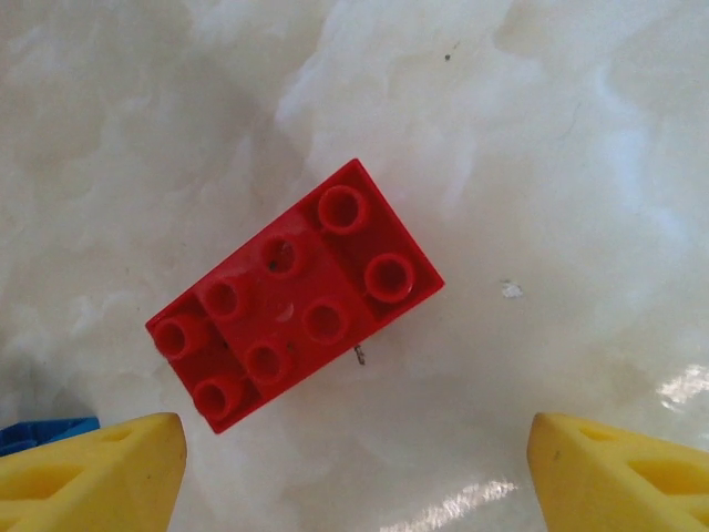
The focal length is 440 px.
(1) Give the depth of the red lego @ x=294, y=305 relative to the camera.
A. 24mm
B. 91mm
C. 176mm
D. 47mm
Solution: B. 91mm
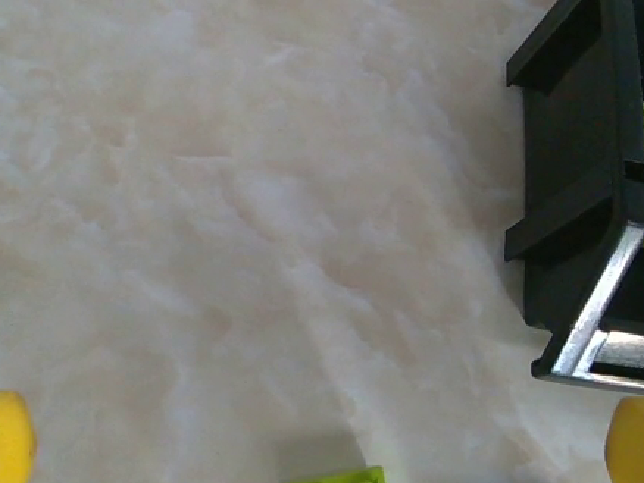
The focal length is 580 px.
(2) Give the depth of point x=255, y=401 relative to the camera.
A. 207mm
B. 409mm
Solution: A. 207mm
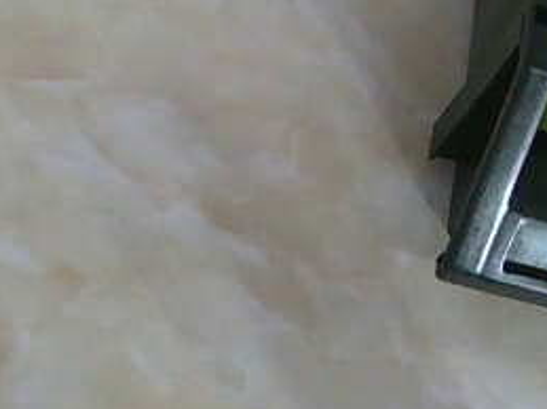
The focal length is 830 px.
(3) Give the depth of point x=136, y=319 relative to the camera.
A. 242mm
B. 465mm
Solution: A. 242mm
